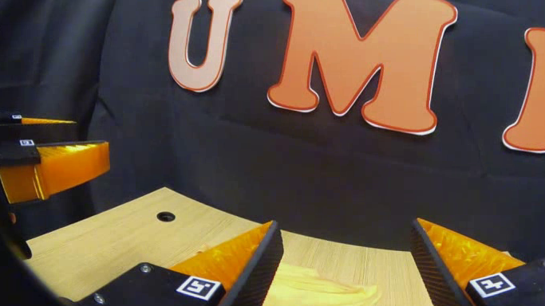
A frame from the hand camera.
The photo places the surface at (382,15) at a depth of 372 mm.
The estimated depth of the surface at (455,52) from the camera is 337 mm.
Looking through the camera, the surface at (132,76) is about 644 mm away.
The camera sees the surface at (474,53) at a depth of 320 mm.
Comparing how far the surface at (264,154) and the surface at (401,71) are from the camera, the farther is the surface at (264,154).
